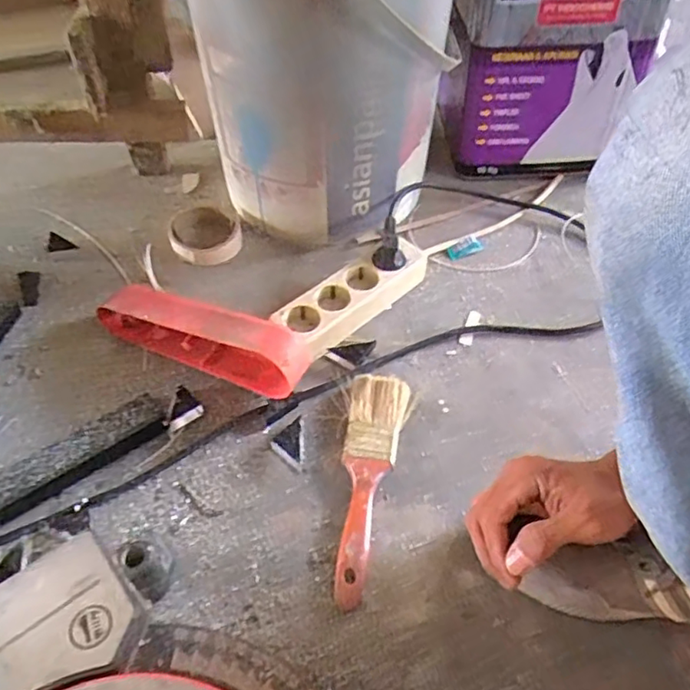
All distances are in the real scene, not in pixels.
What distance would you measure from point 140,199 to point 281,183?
250 mm

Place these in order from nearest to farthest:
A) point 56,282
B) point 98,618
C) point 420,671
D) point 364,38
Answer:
point 98,618 → point 420,671 → point 364,38 → point 56,282

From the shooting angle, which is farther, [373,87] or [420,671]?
[373,87]

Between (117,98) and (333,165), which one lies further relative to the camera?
(117,98)

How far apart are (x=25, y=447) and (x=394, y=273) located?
408 millimetres

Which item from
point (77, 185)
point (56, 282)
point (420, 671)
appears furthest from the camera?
point (77, 185)

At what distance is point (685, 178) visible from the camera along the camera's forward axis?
0.614 ft

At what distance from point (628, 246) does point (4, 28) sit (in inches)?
45.75

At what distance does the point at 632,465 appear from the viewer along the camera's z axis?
0.330m

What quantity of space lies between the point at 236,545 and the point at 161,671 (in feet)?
0.418

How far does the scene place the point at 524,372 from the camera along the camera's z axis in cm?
64.1

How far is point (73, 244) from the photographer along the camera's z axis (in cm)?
75.7

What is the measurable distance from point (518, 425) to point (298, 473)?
0.219 metres

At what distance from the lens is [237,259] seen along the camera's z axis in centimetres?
75.0

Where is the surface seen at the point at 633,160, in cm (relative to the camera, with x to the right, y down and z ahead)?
(9.9, -6.3, 21.0)

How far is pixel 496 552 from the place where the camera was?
0.435m

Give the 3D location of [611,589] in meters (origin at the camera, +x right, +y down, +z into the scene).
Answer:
(0.195, 0.179, 0.450)

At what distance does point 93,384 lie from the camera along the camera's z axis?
62.9 cm

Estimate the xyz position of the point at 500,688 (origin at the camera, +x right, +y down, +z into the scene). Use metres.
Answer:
(0.114, 0.253, 0.455)

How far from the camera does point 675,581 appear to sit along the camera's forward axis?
42.9 cm

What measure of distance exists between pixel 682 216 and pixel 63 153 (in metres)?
0.814

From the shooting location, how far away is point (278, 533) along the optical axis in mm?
531

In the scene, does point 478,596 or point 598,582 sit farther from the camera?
point 478,596
